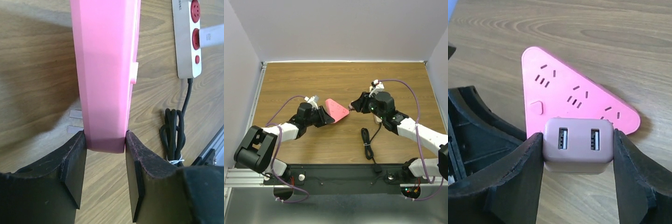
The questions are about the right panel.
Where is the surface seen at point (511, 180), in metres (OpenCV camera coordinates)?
(-0.016, 0.023, 0.088)

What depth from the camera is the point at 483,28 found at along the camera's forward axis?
20.99 inches

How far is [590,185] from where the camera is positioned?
313 millimetres

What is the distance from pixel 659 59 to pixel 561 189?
21.2 cm

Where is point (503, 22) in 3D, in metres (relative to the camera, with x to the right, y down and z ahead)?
(-0.109, -0.174, 0.497)

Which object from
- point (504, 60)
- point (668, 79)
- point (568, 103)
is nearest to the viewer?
point (568, 103)

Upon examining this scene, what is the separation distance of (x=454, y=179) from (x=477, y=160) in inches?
1.13

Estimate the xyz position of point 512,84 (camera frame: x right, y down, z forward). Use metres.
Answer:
(-0.080, -0.047, 0.440)

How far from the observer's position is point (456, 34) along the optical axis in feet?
1.934

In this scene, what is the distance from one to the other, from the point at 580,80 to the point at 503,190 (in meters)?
0.193

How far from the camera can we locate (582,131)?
13.8cm

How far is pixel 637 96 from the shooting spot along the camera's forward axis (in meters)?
0.303

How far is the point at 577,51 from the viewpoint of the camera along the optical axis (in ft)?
1.229

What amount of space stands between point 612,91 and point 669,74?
75 millimetres

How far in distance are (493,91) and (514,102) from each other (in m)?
0.062

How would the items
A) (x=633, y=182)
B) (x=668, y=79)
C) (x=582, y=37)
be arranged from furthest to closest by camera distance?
1. (x=582, y=37)
2. (x=668, y=79)
3. (x=633, y=182)

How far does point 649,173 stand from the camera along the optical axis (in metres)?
0.083

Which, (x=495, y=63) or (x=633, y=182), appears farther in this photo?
(x=495, y=63)

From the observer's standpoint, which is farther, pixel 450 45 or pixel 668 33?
pixel 668 33

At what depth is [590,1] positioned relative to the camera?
15.03 inches

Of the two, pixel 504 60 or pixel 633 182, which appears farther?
pixel 504 60

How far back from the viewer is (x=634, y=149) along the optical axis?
0.358ft

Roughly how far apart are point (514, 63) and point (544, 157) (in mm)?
341
